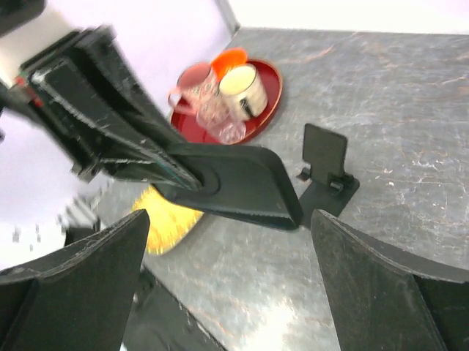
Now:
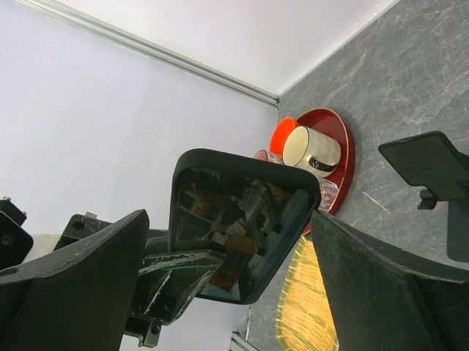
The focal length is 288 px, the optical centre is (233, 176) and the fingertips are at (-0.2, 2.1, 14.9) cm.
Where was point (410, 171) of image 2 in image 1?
[311, 150]
